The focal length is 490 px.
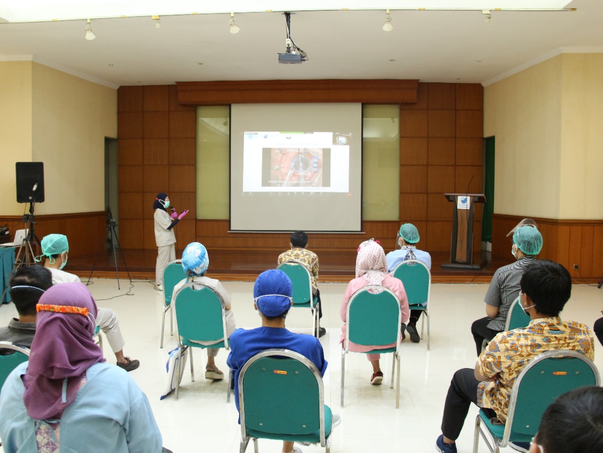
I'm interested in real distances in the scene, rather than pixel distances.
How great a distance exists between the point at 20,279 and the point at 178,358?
1440 mm

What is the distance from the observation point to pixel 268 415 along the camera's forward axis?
2046mm

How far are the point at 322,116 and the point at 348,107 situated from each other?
550 millimetres

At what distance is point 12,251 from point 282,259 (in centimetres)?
377

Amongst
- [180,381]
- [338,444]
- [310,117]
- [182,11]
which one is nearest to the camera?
[338,444]

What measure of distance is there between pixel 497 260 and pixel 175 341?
6617 mm

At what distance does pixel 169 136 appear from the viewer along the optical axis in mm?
10345

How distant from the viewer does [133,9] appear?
607 centimetres

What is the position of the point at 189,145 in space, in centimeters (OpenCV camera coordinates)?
(-237, -171, 1031)

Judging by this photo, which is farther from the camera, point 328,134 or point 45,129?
point 328,134

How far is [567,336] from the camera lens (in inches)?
80.0

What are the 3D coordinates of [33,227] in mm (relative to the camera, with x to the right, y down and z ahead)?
(-4125, 8, 7458)

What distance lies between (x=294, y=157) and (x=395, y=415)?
24.1ft

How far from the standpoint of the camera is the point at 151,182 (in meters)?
10.5

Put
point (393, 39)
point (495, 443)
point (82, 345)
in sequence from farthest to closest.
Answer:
point (393, 39), point (495, 443), point (82, 345)

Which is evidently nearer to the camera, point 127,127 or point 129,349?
point 129,349

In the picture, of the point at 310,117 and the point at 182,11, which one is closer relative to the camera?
the point at 182,11

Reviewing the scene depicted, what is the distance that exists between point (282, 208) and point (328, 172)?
1.17 metres

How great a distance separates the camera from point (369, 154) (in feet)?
33.4

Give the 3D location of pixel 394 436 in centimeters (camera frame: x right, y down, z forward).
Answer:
(55, 123, 290)

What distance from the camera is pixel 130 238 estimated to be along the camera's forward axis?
34.6 ft

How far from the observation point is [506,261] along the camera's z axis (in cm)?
888

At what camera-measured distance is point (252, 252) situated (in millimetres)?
10046
